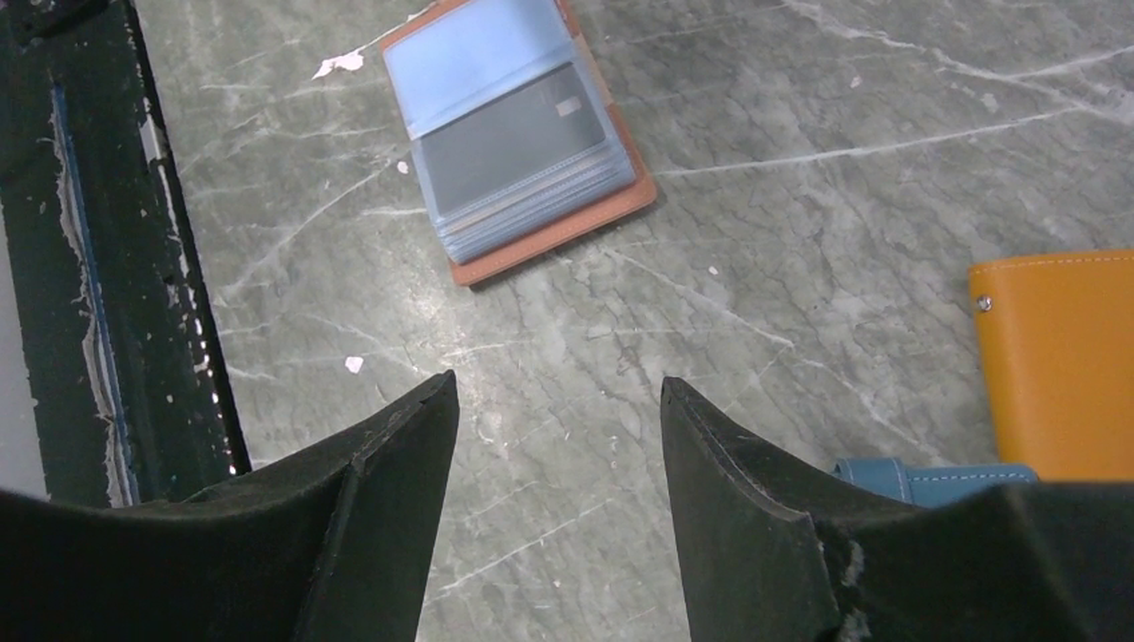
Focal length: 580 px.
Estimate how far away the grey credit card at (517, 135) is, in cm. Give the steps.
Real size ~ 8.4 cm
Opposite edges: (431, 179), (589, 100)
Apparent size = sqrt((589 - 431)**2 + (179 - 100)**2) = 177 px
Depth = focal length * real size / apparent size = 580 * 8.4 / 177 = 27.5 cm
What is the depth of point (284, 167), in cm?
32.9
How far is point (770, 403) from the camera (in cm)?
24.4
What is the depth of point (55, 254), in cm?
35.2
